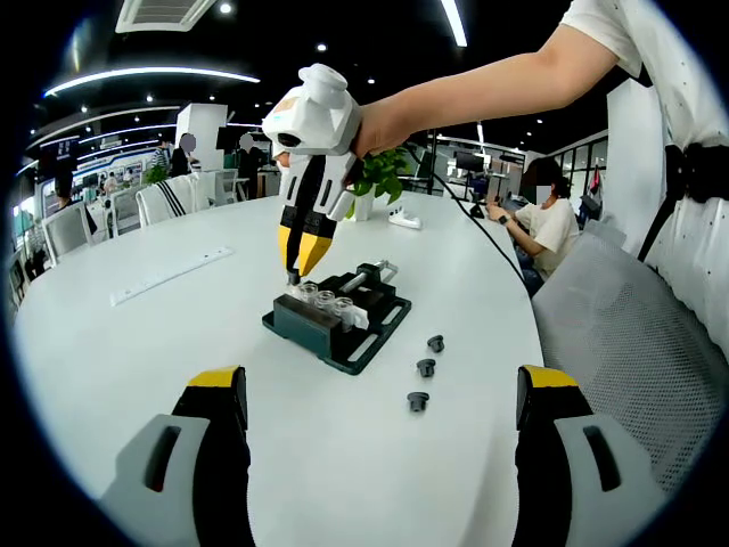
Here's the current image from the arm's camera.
Q: Find the real distance, not the image one, between the vise at (310, 326) and the surface at (195, 279). Give it in mm.
A: around 276 mm
Q: Please give distance of the surface at (270, 408) from the surface at (363, 337). Give it in mm.
A: around 131 mm
Q: Is the camera closer to the surface at (483, 178) than to the vise at (310, 326)? (yes/no)
A: no
